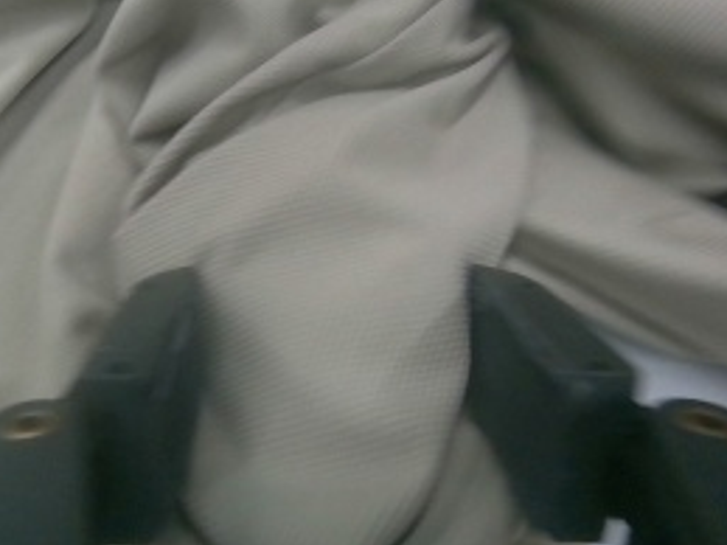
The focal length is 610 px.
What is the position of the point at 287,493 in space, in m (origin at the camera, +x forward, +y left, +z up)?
(0.085, 0.011, -0.031)

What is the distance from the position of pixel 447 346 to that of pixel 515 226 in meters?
0.028

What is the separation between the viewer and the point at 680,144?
11.7cm

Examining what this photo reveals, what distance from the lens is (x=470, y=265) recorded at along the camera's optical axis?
0.099m

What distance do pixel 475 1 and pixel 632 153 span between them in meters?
0.042

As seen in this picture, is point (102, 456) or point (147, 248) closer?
point (102, 456)

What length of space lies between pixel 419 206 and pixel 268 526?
5.4 cm

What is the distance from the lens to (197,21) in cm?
10.9

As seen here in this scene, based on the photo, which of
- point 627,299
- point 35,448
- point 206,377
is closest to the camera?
point 35,448

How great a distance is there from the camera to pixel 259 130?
0.336 feet

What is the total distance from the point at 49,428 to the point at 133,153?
0.241ft

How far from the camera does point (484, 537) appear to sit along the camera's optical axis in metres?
0.089

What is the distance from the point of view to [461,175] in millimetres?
108

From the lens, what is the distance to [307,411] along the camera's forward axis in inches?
3.41

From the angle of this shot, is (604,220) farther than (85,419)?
Yes

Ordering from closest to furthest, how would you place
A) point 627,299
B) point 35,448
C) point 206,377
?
point 35,448 < point 206,377 < point 627,299

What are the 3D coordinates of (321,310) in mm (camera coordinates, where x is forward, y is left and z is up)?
(92, 7, -6)

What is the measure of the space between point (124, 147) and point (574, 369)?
0.310 feet

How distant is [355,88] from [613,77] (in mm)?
48

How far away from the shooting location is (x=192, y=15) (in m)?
0.109

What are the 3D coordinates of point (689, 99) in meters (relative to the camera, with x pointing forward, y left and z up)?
(0.111, -0.054, 0.029)

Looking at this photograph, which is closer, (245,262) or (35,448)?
(35,448)

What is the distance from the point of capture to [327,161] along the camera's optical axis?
9.8 centimetres
